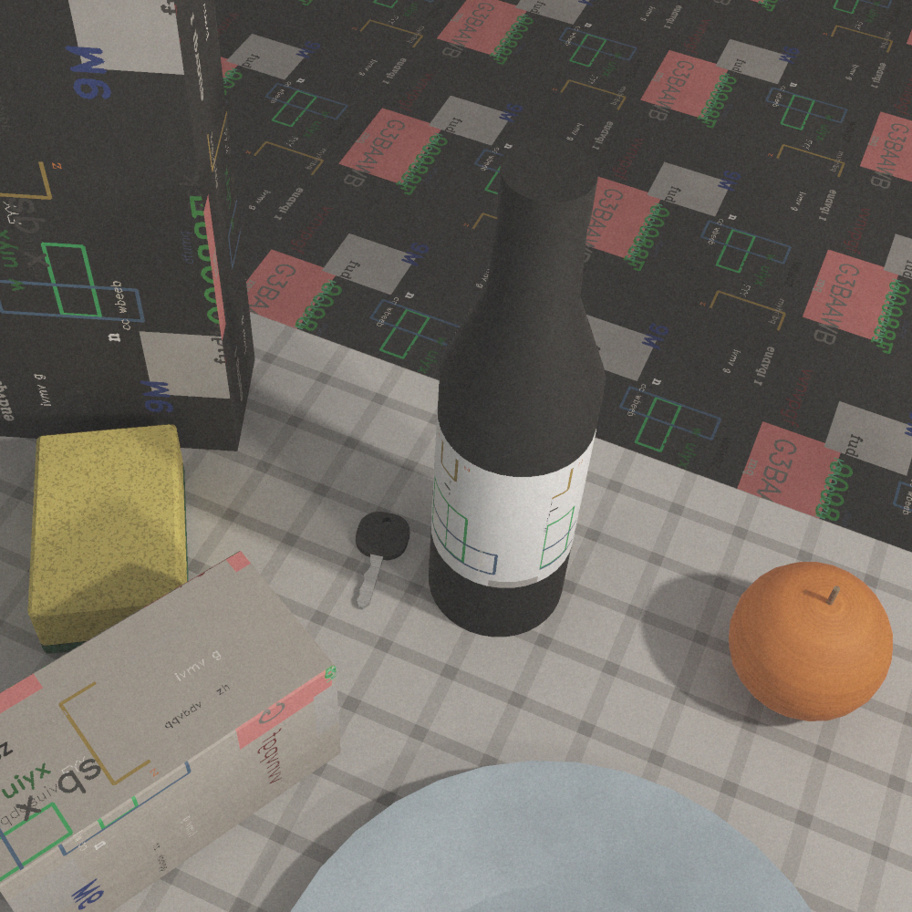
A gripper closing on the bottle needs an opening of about 58 millimetres.
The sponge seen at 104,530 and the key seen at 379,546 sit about 120 millimetres from each other.
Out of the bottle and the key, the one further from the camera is the key.
